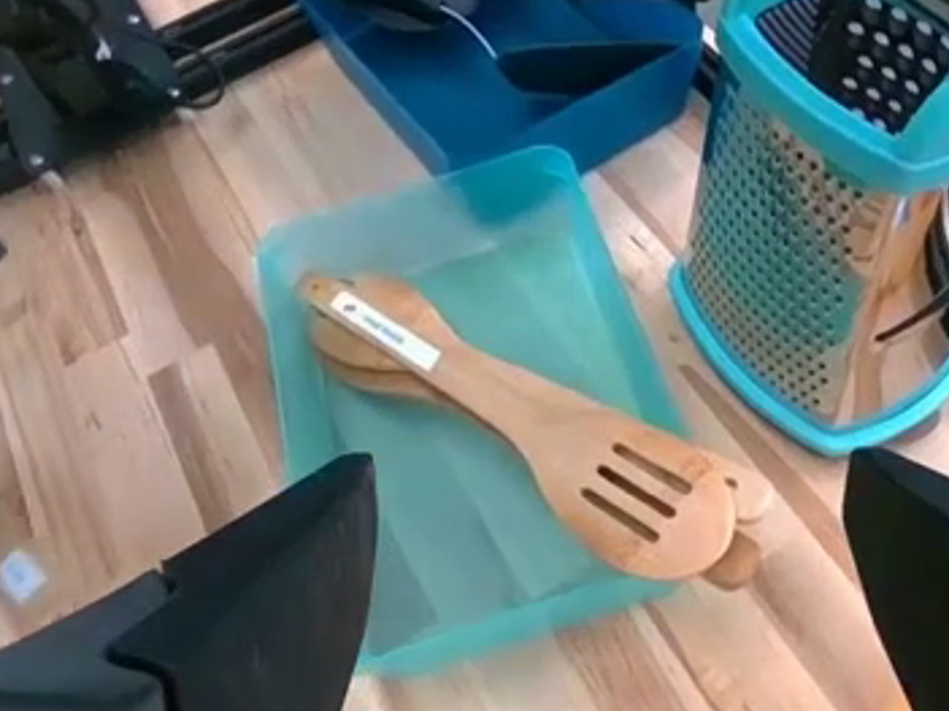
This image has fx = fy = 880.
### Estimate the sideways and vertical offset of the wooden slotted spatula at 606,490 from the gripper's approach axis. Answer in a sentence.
Shift 16 mm to the right and 142 mm down.

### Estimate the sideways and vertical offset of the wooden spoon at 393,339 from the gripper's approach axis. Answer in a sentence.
Aligning the claw with the wooden spoon at 393,339 in the gripper's own frame takes 94 mm to the left and 117 mm down.

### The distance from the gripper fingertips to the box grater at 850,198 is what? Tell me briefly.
247 mm from the fingertips.

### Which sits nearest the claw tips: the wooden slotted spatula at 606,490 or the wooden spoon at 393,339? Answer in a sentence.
Pretty sure it's the wooden slotted spatula.

